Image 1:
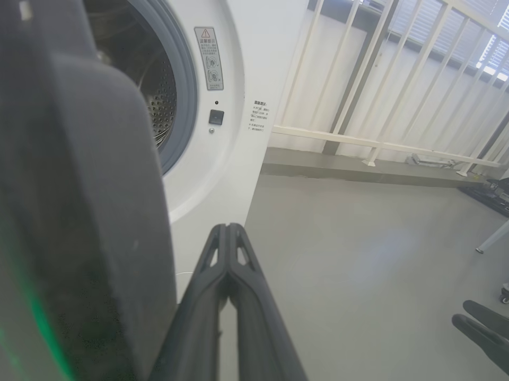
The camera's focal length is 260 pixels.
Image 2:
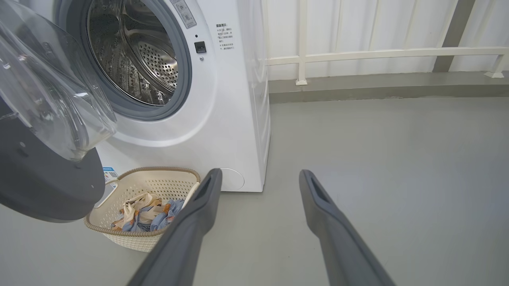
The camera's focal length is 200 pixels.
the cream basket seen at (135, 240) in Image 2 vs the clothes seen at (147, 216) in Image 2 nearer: the cream basket
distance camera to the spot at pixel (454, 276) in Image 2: 0.38 m
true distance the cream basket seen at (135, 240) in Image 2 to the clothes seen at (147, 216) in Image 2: 0.10 m
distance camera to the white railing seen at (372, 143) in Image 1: 1.55 m
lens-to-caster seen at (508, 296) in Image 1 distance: 0.96 m
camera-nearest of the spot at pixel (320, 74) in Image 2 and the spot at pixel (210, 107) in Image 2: the spot at pixel (210, 107) in Image 2
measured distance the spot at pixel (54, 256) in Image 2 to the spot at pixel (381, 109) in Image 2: 1.41 m
